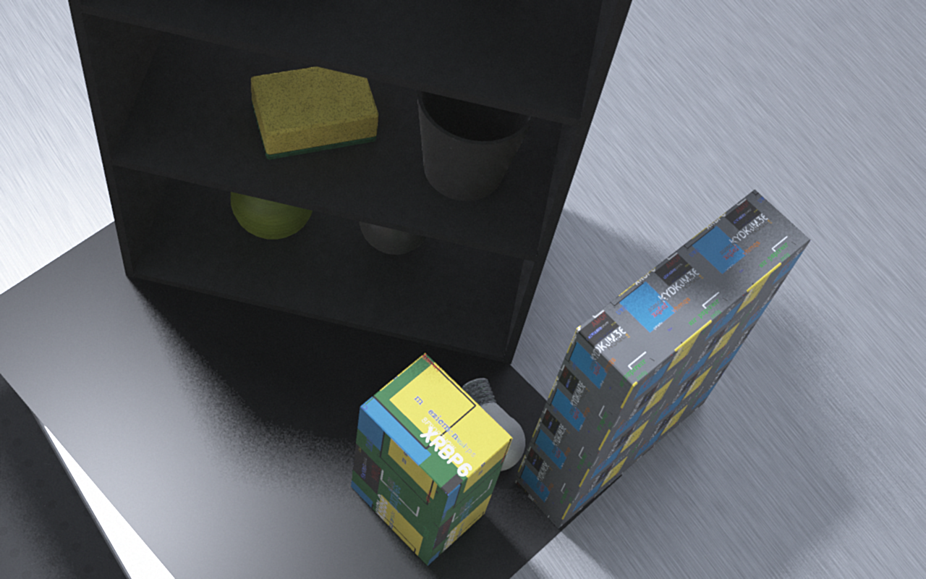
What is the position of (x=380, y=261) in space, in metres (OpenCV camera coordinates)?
(-0.076, -0.026, 1.213)

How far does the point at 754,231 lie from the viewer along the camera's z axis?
0.942m

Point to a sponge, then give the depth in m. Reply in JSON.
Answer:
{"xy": [312, 111], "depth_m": 1.027}

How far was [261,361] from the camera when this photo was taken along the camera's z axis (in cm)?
115.8

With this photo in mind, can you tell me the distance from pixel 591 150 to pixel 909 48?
0.397 metres

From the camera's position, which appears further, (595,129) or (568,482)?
(595,129)

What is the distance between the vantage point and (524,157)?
1.072 metres

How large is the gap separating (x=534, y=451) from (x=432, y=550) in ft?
0.370

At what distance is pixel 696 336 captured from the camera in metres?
0.901

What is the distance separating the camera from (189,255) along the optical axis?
119.3cm

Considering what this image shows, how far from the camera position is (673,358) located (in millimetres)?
899

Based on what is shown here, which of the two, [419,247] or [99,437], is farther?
[419,247]

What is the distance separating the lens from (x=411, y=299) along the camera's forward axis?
3.928 ft

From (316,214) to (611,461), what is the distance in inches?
14.82

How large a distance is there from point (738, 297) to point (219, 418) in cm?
46.6

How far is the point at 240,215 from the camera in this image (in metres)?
1.171

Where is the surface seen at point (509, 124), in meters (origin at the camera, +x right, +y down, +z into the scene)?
(0.037, -0.130, 1.034)

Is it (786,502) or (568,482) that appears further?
(786,502)
